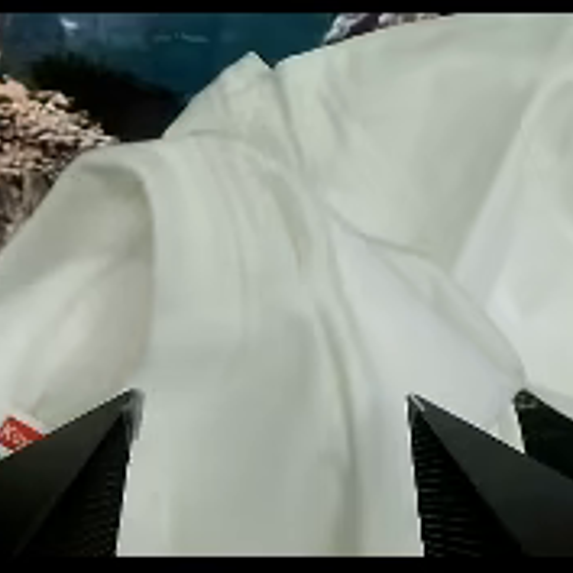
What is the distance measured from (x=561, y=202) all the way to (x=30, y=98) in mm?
224

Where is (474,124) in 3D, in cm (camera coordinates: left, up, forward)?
(-7.4, 6.4, 29.8)

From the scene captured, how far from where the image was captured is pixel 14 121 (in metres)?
0.294

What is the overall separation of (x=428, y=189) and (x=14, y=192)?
166mm

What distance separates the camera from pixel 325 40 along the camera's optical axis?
302 millimetres

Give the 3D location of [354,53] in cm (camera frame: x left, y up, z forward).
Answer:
(-2.6, 9.1, 29.5)

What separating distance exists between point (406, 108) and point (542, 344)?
126 mm

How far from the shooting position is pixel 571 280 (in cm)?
33.5

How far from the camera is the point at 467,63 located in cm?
29.4

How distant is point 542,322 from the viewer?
33.7cm

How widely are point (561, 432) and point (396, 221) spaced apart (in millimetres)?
141

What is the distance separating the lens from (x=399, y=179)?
30.4 centimetres

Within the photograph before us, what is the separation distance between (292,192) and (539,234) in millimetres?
114

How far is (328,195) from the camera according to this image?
30.1 cm

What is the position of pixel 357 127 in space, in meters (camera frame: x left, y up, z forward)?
(-0.029, 0.064, 0.302)

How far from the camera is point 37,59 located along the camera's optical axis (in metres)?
0.293

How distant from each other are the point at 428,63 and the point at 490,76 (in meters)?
0.024

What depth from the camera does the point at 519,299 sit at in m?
0.331
